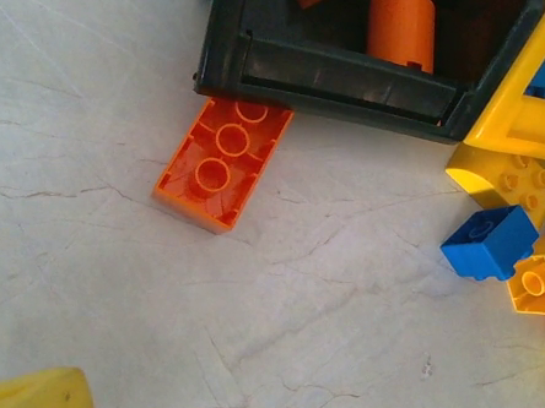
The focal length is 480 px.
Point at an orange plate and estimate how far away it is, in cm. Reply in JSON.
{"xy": [224, 153], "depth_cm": 18.3}
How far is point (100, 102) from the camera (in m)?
0.187
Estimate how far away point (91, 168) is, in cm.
18.3
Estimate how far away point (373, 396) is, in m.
0.218
